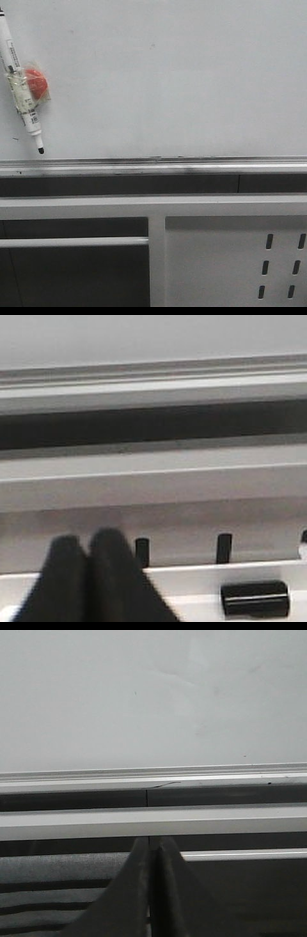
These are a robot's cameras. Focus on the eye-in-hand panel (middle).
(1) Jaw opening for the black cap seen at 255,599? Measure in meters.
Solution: 0.018m
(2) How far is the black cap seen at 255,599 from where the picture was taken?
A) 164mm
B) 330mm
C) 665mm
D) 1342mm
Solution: B
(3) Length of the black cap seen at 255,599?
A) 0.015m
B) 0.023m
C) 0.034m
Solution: C
